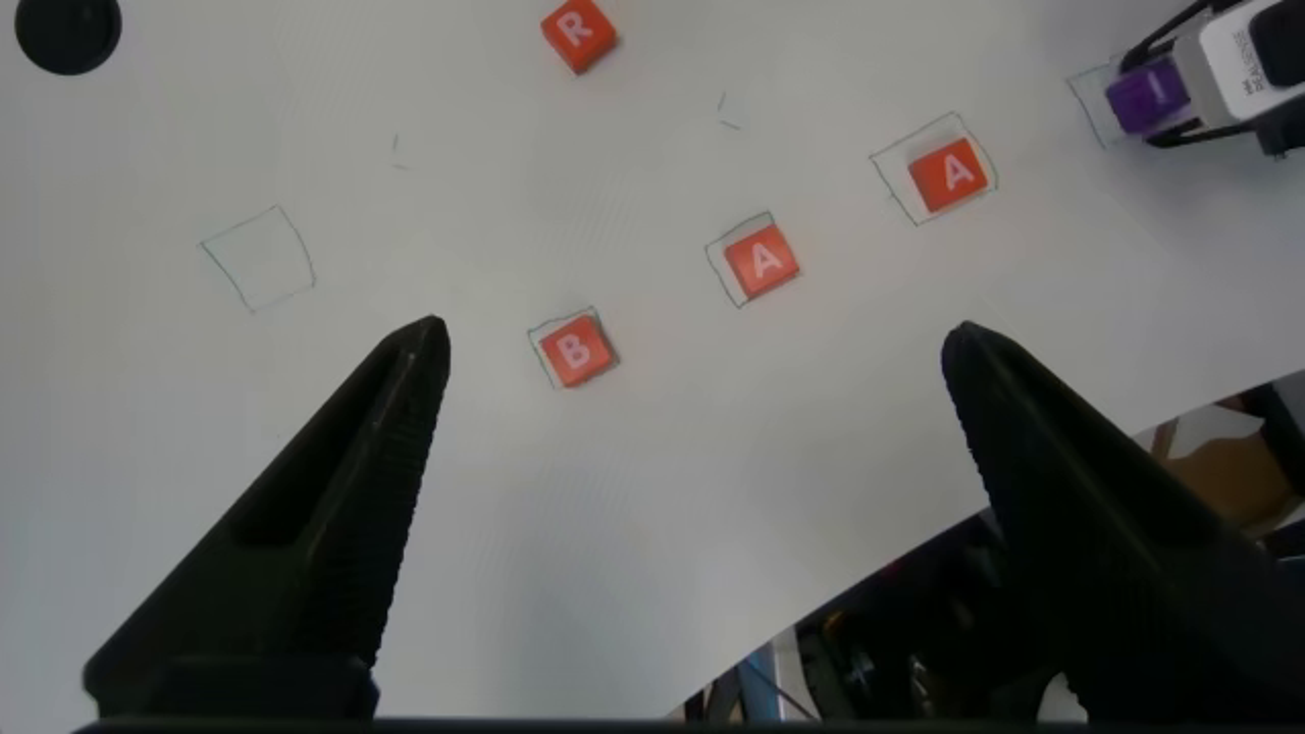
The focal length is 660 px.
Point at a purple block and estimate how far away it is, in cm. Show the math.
Pixel: (1149, 92)
Opposite edges: (1135, 69), (1161, 120)
Size in pixels = √((1161 − 1135)² + (120 − 69)²) = 57 px
Actual size ≈ 3.1 cm
Depth = focal length × actual size / size in pixels = 660 × 3.1 / 57 = 35.9 cm
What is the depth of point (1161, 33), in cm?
34.6
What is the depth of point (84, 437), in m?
0.37
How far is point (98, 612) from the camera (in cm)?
36.7
